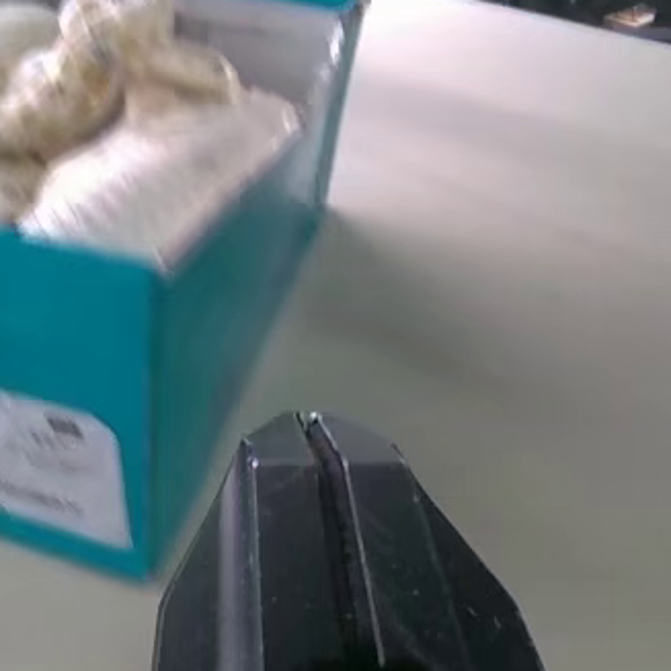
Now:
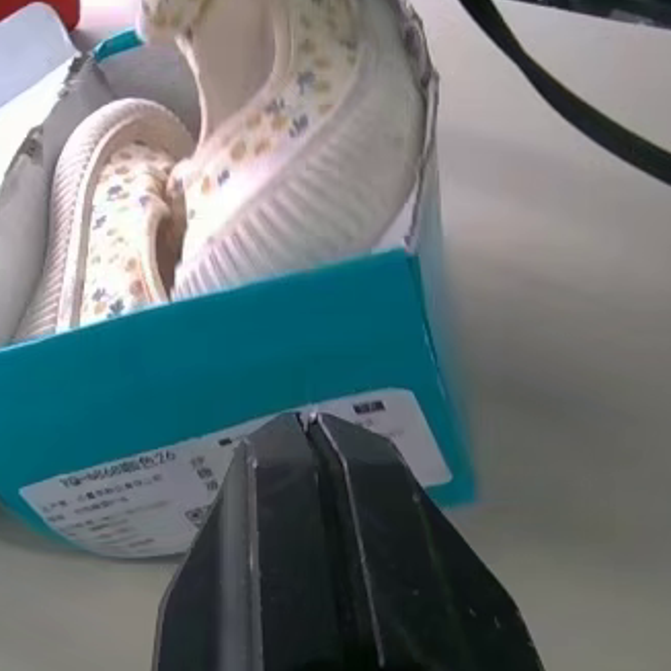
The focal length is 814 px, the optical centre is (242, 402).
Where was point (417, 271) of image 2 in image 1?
moved
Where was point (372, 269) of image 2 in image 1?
moved
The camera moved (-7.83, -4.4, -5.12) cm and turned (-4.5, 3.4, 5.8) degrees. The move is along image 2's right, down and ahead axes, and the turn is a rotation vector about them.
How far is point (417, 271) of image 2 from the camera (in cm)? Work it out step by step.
In image 1: it moved, so can't triangulate
Estimated depth ≈ 18.8 cm
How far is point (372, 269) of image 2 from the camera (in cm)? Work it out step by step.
In image 1: it moved, so can't triangulate
Estimated depth ≈ 18.6 cm
